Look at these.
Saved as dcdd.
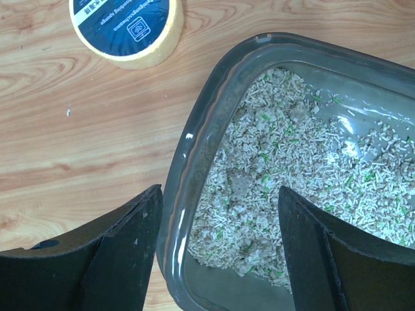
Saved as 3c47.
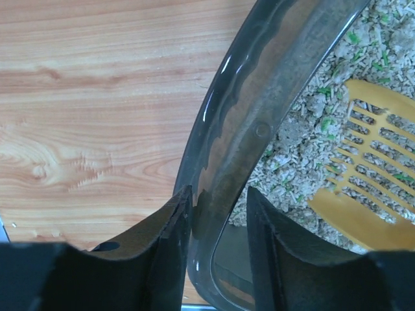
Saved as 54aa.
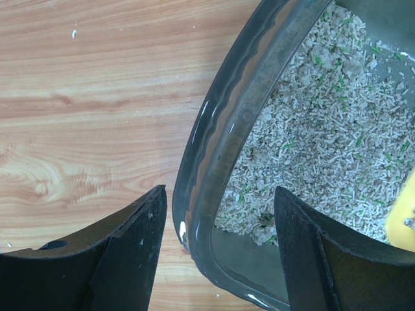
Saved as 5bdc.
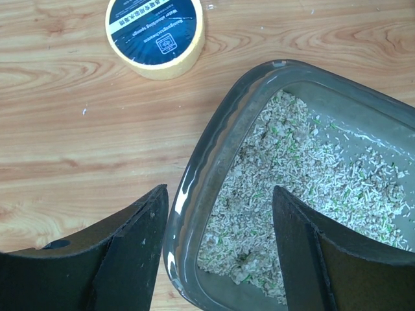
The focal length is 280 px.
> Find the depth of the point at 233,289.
30 centimeters.
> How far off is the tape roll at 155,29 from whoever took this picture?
30 centimeters.
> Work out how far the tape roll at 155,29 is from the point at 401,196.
33 centimeters.
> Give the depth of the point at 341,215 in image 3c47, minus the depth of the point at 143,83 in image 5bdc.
-12 centimeters.
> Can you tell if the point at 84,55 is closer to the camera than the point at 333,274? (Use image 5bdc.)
No.
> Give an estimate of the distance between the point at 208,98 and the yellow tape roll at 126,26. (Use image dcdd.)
13 centimeters.
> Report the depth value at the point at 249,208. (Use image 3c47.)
12 centimeters.
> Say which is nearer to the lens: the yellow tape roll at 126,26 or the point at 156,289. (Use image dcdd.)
The yellow tape roll at 126,26.
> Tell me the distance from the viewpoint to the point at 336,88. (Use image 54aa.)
24 centimeters.
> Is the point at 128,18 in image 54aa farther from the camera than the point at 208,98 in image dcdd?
Yes.
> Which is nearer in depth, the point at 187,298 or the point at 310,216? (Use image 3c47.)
The point at 310,216.
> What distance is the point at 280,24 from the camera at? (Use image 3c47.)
11 centimeters.
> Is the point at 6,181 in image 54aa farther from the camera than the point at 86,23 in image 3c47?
Yes.
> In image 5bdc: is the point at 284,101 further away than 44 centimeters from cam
No.
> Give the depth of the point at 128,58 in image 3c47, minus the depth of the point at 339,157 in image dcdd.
-5 centimeters.
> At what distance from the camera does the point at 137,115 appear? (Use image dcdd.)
32 centimeters.
